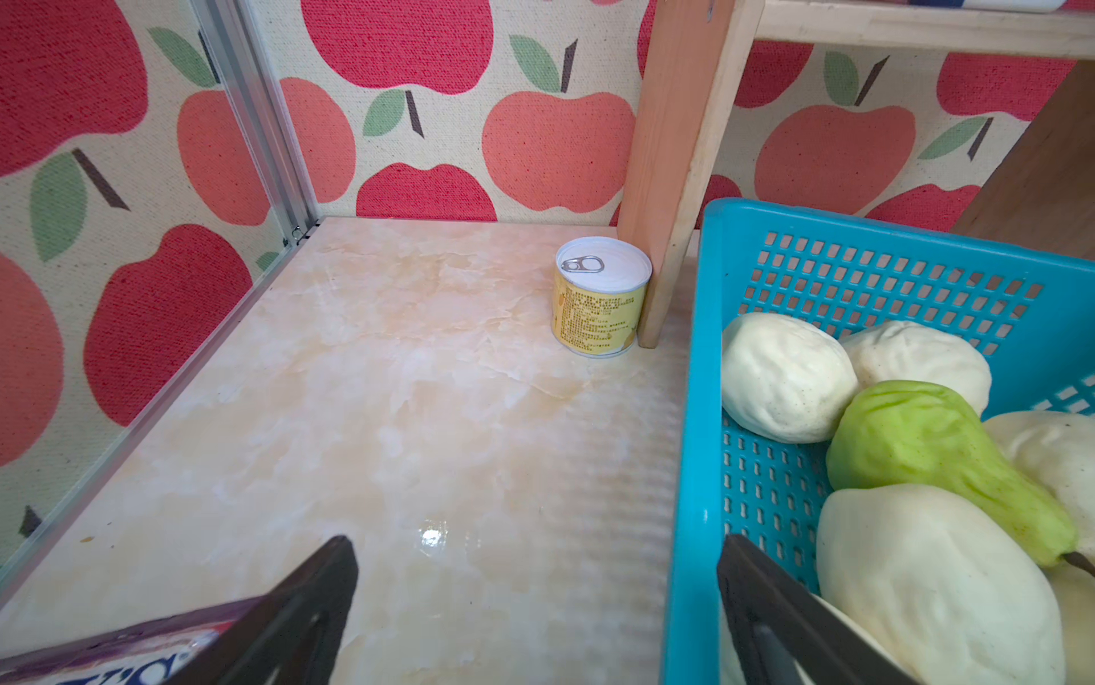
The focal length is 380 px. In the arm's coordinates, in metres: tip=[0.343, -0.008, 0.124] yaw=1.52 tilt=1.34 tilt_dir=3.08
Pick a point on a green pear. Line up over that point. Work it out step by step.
Green pear: pixel (910, 434)
Where the gripper would land: (531, 669)
Error right in the picture ≈ 0.183 m
Error up in the picture ≈ 0.073 m
Picture right, in the arm's axes = (cos(yaw), sin(yaw)) = (cos(1.52), sin(1.52)) = (0.051, 0.999)
Picture up, in the arm's axes = (-sin(yaw), cos(yaw)) = (-0.999, 0.051)
Move = error right × picture right + error up × picture up = 0.183 × (0.051, 0.999) + 0.073 × (-0.999, 0.051) = (-0.064, 0.187) m
Target = tip + move = (0.343, -0.008) + (-0.064, 0.187) = (0.279, 0.179) m
Distance to move = √((-0.064)² + 0.187²) = 0.198 m
Lined up before the move (within 0.02 m)? 0.198 ≥ 0.02, so no
